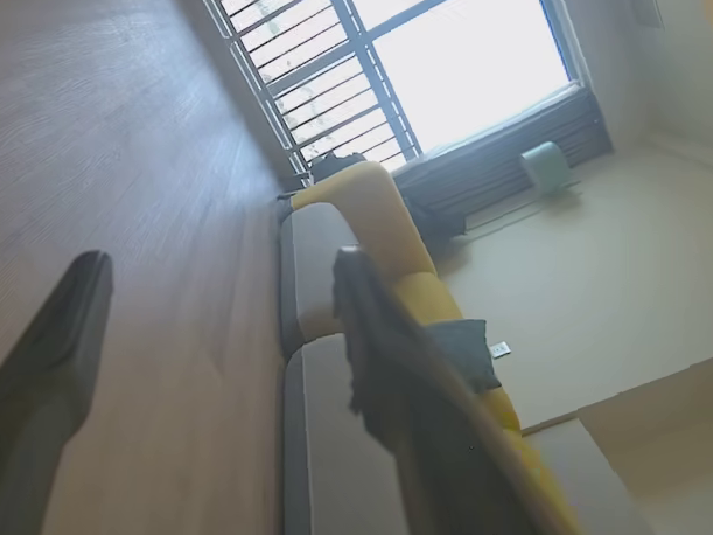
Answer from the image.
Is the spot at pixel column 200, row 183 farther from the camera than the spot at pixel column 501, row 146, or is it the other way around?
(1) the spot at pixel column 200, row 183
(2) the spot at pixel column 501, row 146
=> 2
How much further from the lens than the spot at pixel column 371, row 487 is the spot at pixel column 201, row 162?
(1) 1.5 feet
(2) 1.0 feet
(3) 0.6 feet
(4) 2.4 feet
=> 4
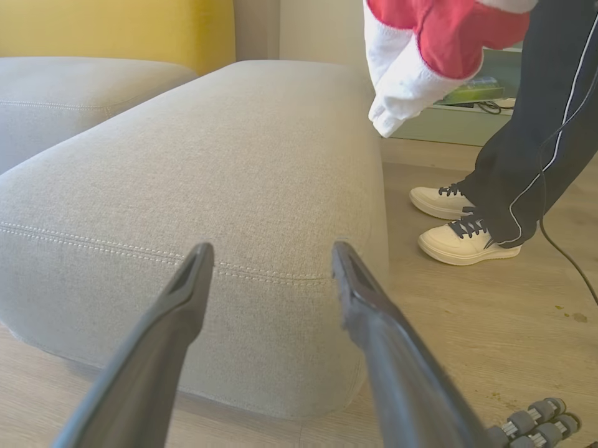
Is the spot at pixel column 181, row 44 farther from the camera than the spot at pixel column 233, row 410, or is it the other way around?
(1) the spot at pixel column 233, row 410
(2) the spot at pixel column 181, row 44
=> 2
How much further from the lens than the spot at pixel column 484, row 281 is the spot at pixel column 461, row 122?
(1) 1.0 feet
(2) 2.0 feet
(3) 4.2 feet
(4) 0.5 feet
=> 2
